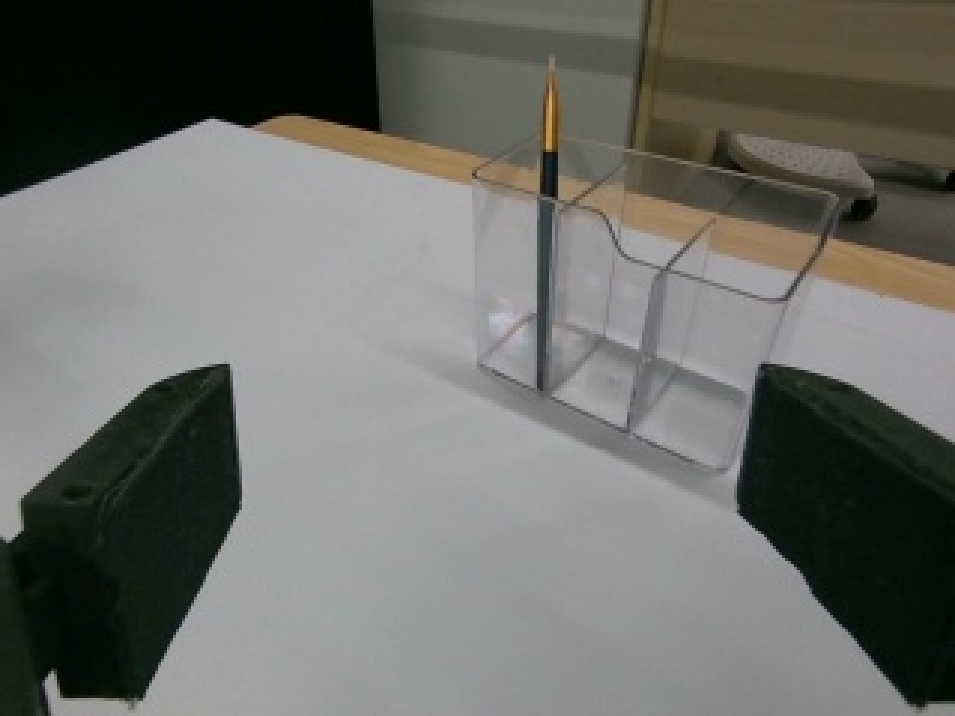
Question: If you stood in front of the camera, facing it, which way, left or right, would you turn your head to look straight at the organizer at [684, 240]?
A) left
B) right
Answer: A

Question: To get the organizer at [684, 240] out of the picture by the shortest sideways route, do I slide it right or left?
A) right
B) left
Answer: A

